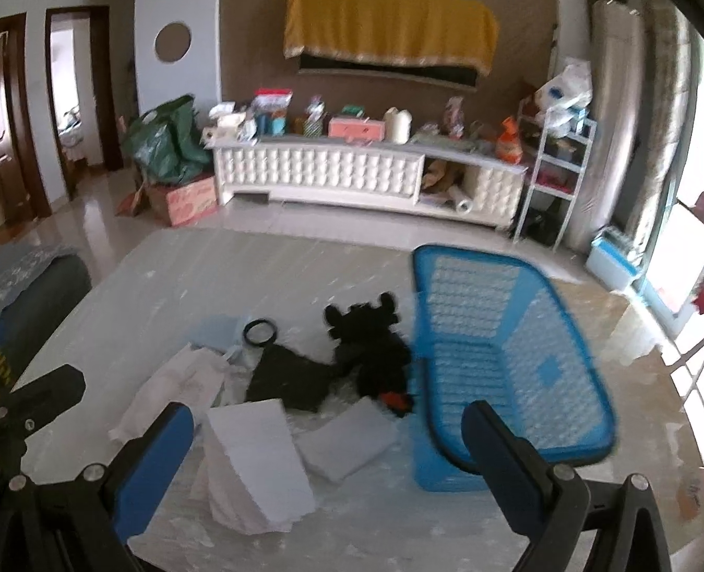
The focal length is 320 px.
Query: How far away from the viewer does point (x=415, y=138) sit?
A: 1.41 m
B: 0.47 m
C: 0.82 m
D: 2.45 m
Result: A
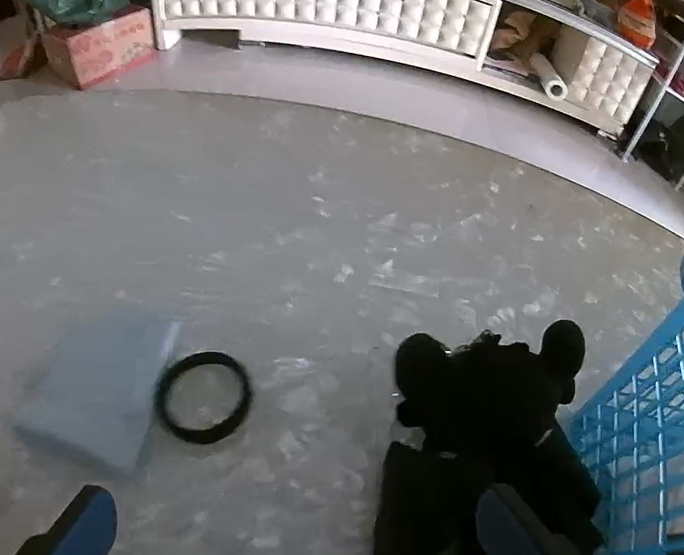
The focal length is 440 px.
Query: How far away from the viewer does point (x=182, y=364) sit?
A: 0.36 m
B: 0.68 m
C: 1.28 m
D: 0.19 m
Result: D
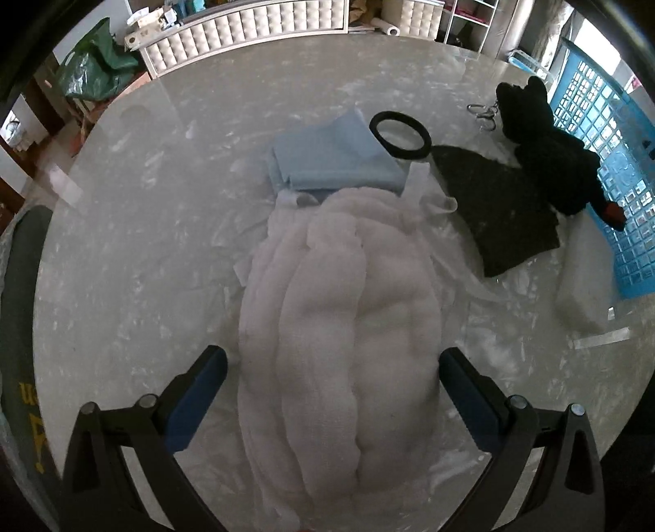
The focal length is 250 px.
Query: How far away from the viewer does point (x=286, y=357) sit?
A: 0.36 m
B: 0.08 m
C: 0.74 m
D: 0.17 m
Result: B
